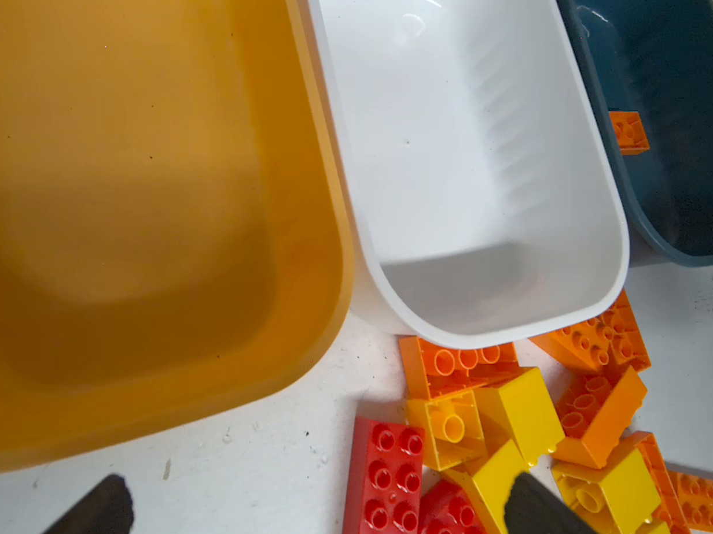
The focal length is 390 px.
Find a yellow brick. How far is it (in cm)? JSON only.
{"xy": [517, 405], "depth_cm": 20.7}
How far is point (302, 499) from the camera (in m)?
0.192
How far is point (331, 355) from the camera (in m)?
0.212
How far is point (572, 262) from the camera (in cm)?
22.6
